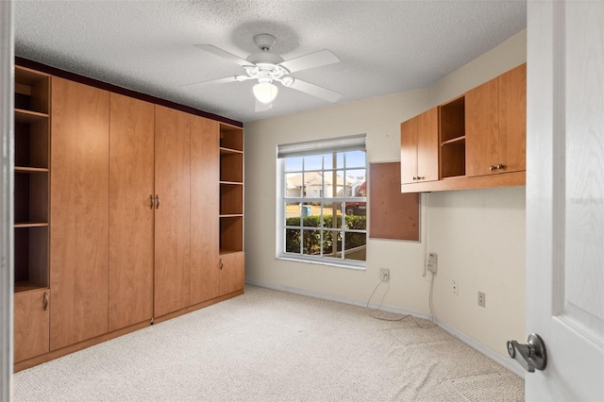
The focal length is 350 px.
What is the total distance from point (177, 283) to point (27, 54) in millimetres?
2401

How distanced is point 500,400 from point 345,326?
1.48m

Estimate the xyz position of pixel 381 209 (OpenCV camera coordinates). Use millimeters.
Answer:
(892, 100, 3938)

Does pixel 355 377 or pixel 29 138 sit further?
pixel 29 138

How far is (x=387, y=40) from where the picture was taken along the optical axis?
2557mm

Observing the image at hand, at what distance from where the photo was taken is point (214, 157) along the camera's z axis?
4.16 meters

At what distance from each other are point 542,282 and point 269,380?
6.85 ft

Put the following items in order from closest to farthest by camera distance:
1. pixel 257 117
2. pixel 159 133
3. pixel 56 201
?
pixel 56 201 → pixel 159 133 → pixel 257 117

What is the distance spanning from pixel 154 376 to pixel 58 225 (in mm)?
1423

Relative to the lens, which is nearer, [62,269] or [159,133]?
[62,269]

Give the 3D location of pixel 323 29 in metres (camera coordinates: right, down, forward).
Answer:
(0.14, -1.17, 2.40)

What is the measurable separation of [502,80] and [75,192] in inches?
128

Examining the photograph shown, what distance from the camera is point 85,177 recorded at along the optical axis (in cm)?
298

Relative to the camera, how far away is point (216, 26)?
2348 millimetres

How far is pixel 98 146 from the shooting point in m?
3.07

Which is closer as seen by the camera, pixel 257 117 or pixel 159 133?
pixel 159 133

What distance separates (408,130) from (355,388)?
2236 millimetres

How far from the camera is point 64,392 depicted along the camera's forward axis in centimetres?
229

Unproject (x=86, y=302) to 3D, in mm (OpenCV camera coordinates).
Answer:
(-1822, 857, 2975)

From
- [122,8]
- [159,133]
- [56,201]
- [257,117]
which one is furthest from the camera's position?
[257,117]

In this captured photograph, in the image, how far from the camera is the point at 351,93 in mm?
3824

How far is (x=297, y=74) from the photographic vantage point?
3.21 meters

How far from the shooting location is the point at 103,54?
9.17 ft
